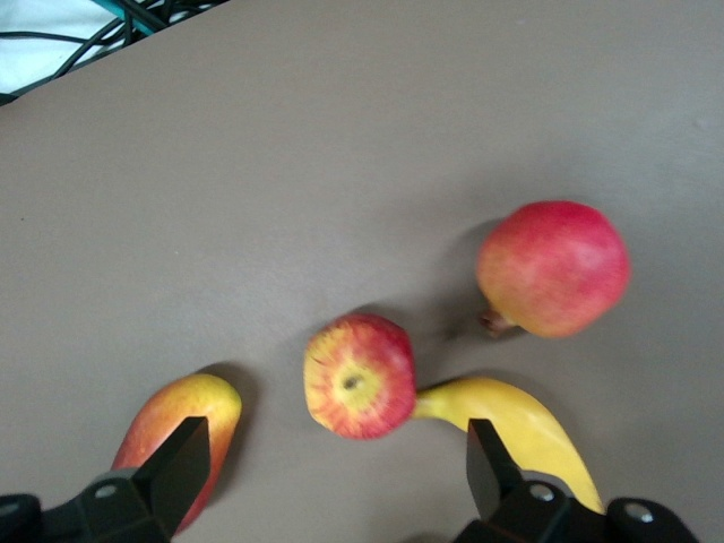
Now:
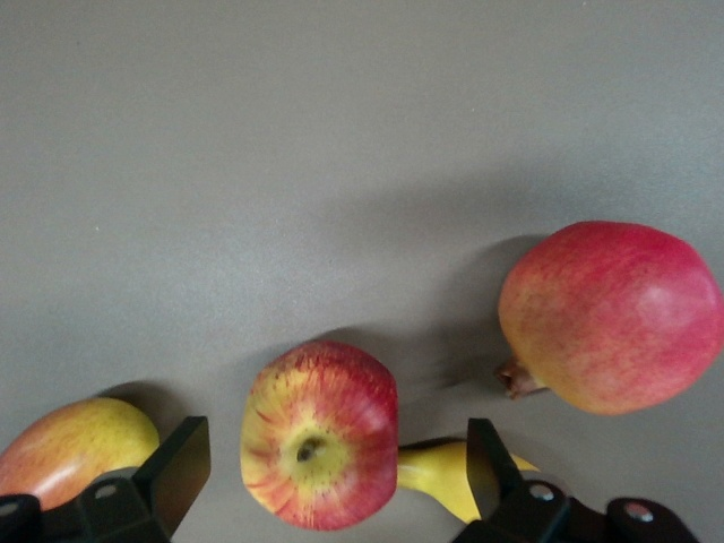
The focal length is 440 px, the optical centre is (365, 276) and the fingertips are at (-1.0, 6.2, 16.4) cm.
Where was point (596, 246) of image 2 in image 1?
[531, 219]
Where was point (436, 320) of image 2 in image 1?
[434, 289]
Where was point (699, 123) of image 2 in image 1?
[611, 120]
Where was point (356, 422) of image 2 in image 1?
[383, 358]
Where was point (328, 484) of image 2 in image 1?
[368, 404]
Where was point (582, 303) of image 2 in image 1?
[525, 259]
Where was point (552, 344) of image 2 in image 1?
[511, 290]
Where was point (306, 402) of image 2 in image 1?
[347, 349]
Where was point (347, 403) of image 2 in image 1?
[375, 346]
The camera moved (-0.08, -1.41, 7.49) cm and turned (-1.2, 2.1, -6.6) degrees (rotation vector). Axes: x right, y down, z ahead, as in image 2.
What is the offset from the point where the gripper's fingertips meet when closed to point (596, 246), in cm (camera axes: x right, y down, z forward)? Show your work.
Match in image 1: (531, 219)
Lens distortion: small
Without the rotation = (531, 219) rotated by (1.2, -2.1, 6.6) degrees = (519, 229)
Shift in x = 519 - 596 = -77 px
Pixels from centre = 519 - 365 = 154 px
Depth = (focal length * move right - pixels from centre * move ahead) / shift = (440 * (-0.08) - 154 * 7.49) / (-77) = (-35.2 - 1153.46) / (-77) = -1188.66 / (-77) = 15.4 cm
Right of the camera = (x - centre x) * depth / focal length = (596 - 365) * 15.4 / 440 = 8.1 cm
Down from the camera = (y - centre y) * depth / focal length = (246 - 276) * 15.4 / 440 = -1.1 cm
From the fingertips = (right, down, depth) - fingertips = (8.1, -1.1, 15.4) - (-1.0, 6.2, 16.4) = (9.1, -7.3, -1.0) cm
Between the fingers? no
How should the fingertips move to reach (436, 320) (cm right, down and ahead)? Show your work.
Match in image 1: (434, 289)
Lens distortion: small
Without the rotation = (434, 289) rotated by (1.2, -2.1, 6.6) degrees = (416, 287)
Shift in y = 287 - 320 = -33 px
Pixels from centre = 287 - 276 = 11 px
Depth = (focal length * move down - pixels from centre * move ahead) / shift = (440 * (-1.41) - 11 * 7.49) / (-33) = (-620.4 - 82.39) / (-33) = -702.79 / (-33) = 21.3 cm
Right of the camera = (x - centre x) * depth / focal length = (436 - 365) * 21.3 / 440 = 3.4 cm
Down from the camera = (y - centre y) * depth / focal length = (320 - 276) * 21.3 / 440 = 2.1 cm
From the fingertips = (right, down, depth) - fingertips = (3.4, 2.1, 21.3) - (-1.0, 6.2, 16.4) = (4.4, -4.1, 4.9) cm
Between the fingers? no
